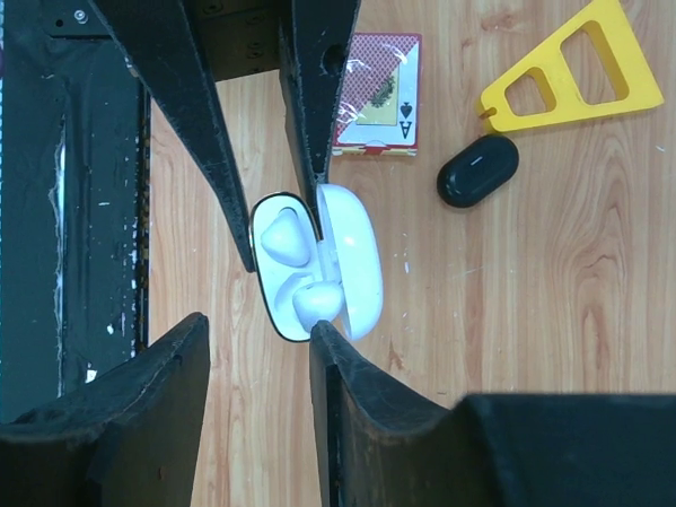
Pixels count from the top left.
Prompt: How long is it, the black oval pebble in cm?
Response: 6.6cm.

Prompt: Give the depth of the white charging case relative to the camera. (Unit: cm)
Response: 16.2cm.

Prompt: Does a 6cm opening suffice to grasp the black oval pebble across its width?
Response: Yes.

